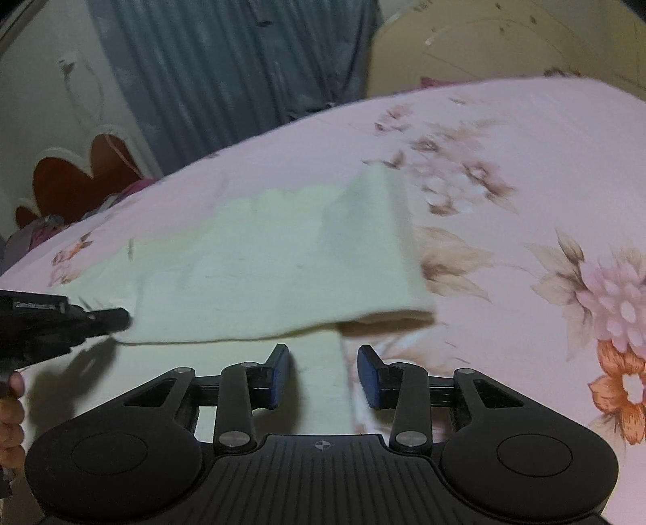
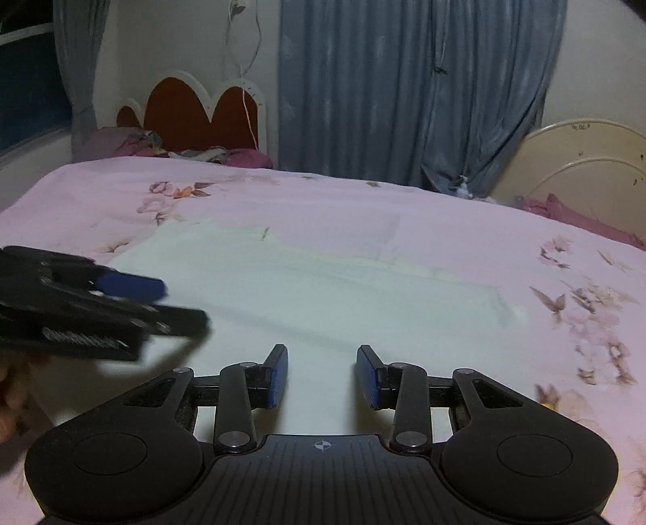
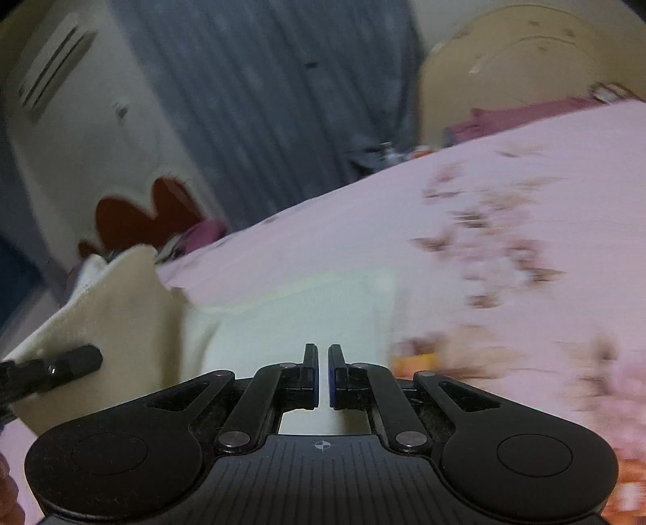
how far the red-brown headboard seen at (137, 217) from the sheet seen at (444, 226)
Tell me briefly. Roughly 2030 mm in a straight line.
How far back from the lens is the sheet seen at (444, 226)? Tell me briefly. I'd estimate 320 mm.
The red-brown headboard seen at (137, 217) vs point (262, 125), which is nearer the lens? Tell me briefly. Point (262, 125) is in front.
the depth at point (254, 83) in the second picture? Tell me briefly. Looks like 1428 mm.
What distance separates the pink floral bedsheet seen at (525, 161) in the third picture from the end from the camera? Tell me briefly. Close to 240 mm.
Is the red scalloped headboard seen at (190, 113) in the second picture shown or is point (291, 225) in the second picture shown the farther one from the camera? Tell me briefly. the red scalloped headboard seen at (190, 113) in the second picture shown
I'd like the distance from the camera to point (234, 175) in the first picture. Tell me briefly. 380 mm, roughly.
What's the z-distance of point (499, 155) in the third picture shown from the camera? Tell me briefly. The camera is 381 mm from point (499, 155) in the third picture shown.
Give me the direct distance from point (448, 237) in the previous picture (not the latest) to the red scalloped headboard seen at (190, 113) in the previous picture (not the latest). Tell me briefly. About 1899 mm, straight-line.
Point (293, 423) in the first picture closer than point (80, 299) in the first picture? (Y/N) Y.
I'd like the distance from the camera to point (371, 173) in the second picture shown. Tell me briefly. About 1498 mm from the camera.
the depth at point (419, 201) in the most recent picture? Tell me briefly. Somewhere near 379 mm.
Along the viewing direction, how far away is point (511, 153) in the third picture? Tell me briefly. I'd say 369 mm.
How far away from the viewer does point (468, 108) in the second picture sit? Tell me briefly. Looks like 1156 mm.
